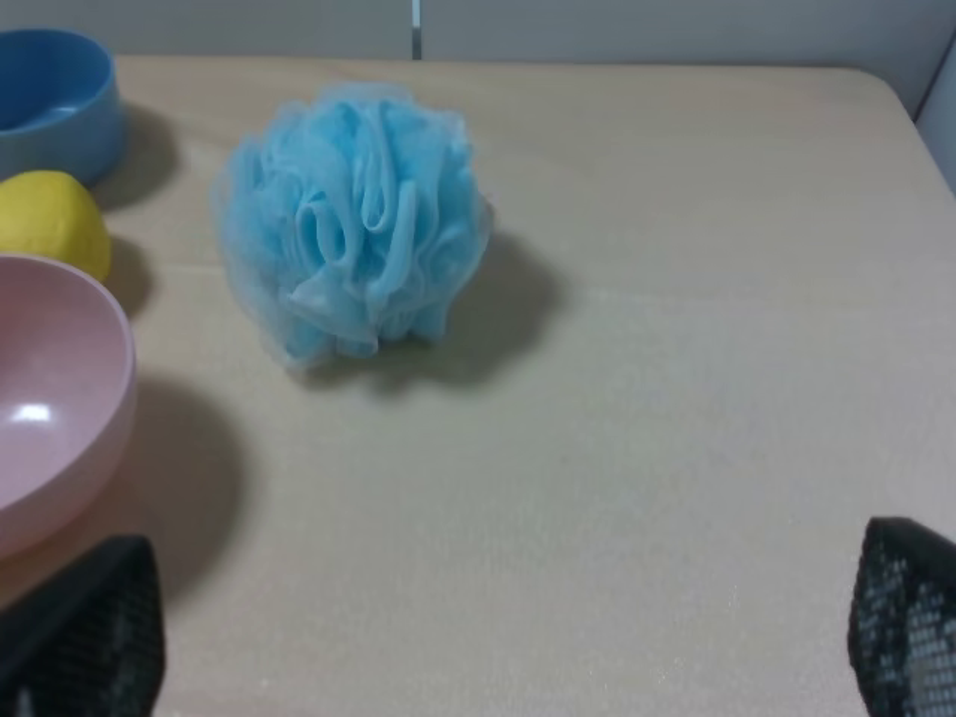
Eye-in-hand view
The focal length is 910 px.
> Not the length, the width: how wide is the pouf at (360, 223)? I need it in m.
0.129 meters
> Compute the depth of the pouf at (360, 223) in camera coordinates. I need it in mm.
432 millimeters
